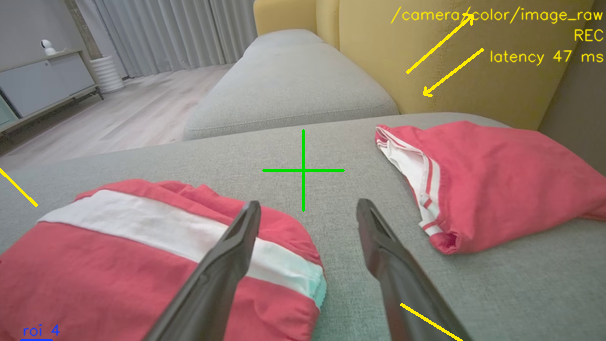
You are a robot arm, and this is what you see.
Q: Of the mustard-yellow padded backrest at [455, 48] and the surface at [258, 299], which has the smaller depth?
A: the surface at [258, 299]
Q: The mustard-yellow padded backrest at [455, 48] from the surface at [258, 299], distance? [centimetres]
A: roughly 54.3 centimetres
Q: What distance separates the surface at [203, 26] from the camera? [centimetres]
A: roughly 317.3 centimetres
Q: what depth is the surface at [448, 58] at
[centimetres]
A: roughly 47.0 centimetres
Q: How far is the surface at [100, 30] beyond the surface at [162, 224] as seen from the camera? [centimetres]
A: roughly 284.9 centimetres
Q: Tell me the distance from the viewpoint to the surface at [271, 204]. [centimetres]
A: roughly 23.3 centimetres
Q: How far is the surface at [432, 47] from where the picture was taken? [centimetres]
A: roughly 48.4 centimetres
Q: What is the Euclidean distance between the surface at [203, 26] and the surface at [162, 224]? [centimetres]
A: roughly 374.6 centimetres
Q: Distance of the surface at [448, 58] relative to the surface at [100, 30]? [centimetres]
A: roughly 409.3 centimetres
